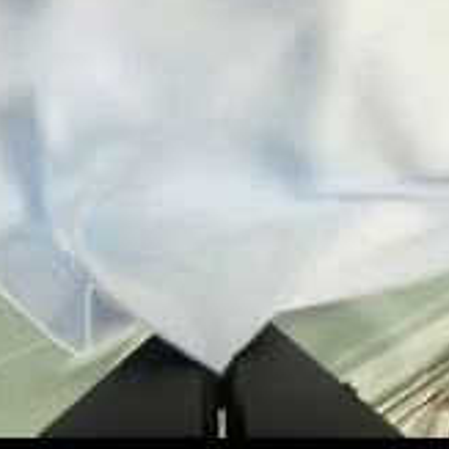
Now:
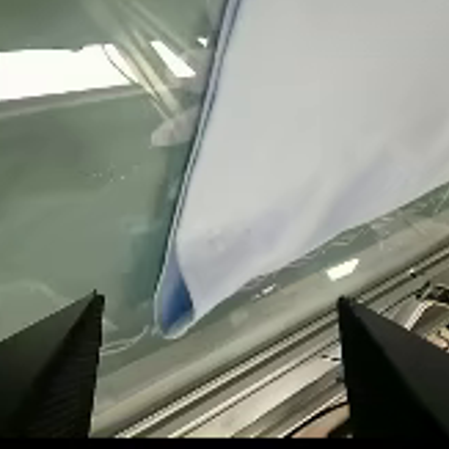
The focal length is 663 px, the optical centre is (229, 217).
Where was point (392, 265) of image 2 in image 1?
[395, 376]
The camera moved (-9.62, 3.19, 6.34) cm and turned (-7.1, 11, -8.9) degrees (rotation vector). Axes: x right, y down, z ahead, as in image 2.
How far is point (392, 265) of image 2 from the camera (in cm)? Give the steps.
Match in image 1: (395, 376)
Lens distortion: small
Corrected for the turn = (395, 376) rotated by (7.1, -11, 8.9) degrees = (244, 301)
Shift in x = 244 − 392 = -148 px
Pixels from centre = 244 − 229 = 15 px
Depth = (focal length × move right − pixels from centre × move ahead) / shift = (663 × (-9.62) − 15 × 6.34) / (-148) = (-6378.06 − 95.1) / (-148) = -6473.16 / (-148) = 43.7 cm
